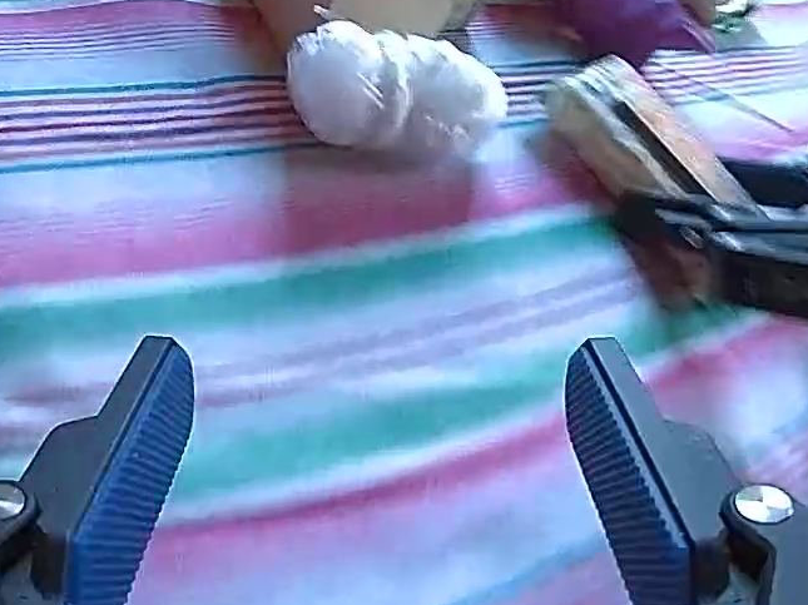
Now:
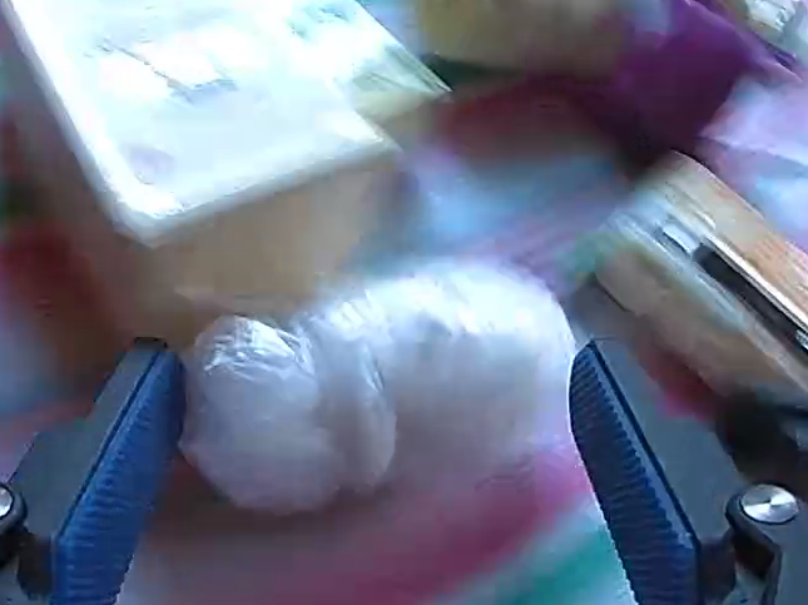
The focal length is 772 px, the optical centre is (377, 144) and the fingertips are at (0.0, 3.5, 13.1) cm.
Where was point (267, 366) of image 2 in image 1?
[344, 49]
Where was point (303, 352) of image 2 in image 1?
[369, 45]
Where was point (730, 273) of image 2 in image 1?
[632, 120]
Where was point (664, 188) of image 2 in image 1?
[599, 67]
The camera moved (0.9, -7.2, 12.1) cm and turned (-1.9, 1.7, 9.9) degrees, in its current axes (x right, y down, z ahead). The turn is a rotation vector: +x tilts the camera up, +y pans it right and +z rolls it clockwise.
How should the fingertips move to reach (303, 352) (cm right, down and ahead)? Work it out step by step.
Match in image 1: (369, 45)
Lens distortion: small
With the camera's turn undone = (369, 45) rotated by (1.9, -1.7, -9.9) degrees = (327, 24)
Shift in y = 24 - 352 = -328 px
Pixels from centre = 24 - 144 = -120 px
Depth = (focal length * move down - pixels from centre * move ahead) / shift = (772 * (-7.2) - (-120) * 12.1) / (-328) = (-5558.4 - (-1452)) / (-328) = -4106.4 / (-328) = 12.5 cm
Right of the camera = (x - centre x) * depth / focal length = (303 - 377) * 12.5 / 772 = -1.2 cm
Down from the camera = (y - centre y) * depth / focal length = (352 - 144) * 12.5 / 772 = 3.4 cm
From the fingertips = (right, down, depth) - fingertips = (-1.2, 3.4, 12.5) - (0.0, 3.5, 13.1) = (-1.2, -0.1, -0.6) cm
Between the fingers? yes
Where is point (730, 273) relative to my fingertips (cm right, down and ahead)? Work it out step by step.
Match in image 1: (632, 120)
Lens distortion: too large to triangulate
Depth: about 16.9 cm
Right of the camera: about 8.5 cm
Down from the camera: about 3.1 cm
From the fingertips = (right, down, depth) - fingertips = (8.5, 3.1, 16.9) - (0.0, 3.5, 13.1) = (8.5, -0.4, 3.8) cm
Between the fingers? no
